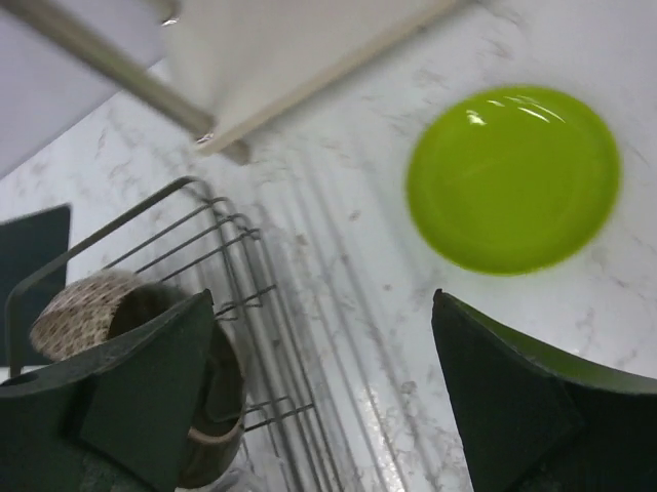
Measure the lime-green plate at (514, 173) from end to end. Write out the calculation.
True span: about 14.6 cm
Edges: (484, 93), (542, 267)
Span in the image = sqrt((542 - 484)^2 + (267 - 93)^2) = 183 px
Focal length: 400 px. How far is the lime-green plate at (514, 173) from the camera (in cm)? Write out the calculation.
Depth = focal length * true span / span in the image = 400 * 14.6 / 183 = 31.9 cm
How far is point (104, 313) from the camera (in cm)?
33.1
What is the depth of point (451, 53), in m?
0.357
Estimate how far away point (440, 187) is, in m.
0.333
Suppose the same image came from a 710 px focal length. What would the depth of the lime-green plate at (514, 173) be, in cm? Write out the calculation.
Depth = focal length * true span / span in the image = 710 * 14.6 / 183 = 56.6 cm
